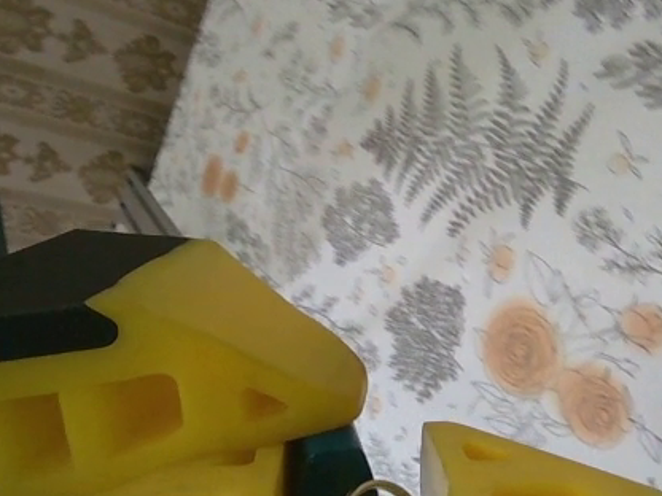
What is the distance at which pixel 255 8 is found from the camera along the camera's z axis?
0.541m

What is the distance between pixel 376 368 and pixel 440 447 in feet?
0.890

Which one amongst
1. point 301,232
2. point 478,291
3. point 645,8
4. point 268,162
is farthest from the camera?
point 268,162

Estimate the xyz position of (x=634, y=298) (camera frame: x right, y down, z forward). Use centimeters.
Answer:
(11.7, 1.9, 23.6)

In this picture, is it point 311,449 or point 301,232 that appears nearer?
point 311,449

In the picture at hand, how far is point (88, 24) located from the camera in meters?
0.662

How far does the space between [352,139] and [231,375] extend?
329 millimetres

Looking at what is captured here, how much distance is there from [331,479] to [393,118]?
0.308 m

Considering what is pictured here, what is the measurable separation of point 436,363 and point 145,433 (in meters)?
0.246

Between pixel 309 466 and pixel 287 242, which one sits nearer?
pixel 309 466

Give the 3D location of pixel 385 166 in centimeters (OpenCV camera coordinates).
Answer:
(3.3, -4.9, 36.7)

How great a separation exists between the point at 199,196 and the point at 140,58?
232mm

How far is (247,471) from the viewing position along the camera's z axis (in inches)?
3.01

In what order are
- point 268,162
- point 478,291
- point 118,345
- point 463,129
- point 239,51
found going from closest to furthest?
point 118,345
point 478,291
point 463,129
point 268,162
point 239,51

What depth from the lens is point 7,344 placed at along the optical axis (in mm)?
75

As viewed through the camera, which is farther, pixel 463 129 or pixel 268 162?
pixel 268 162

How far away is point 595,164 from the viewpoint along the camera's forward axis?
0.256 meters

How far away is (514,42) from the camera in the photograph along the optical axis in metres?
0.300

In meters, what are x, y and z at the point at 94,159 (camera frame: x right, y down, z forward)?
(-0.275, -0.103, 0.728)

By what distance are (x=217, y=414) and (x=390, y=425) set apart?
0.870 feet

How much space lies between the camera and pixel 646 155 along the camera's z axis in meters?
0.239

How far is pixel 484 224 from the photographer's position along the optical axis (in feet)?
0.987

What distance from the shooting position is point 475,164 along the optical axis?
0.311 m
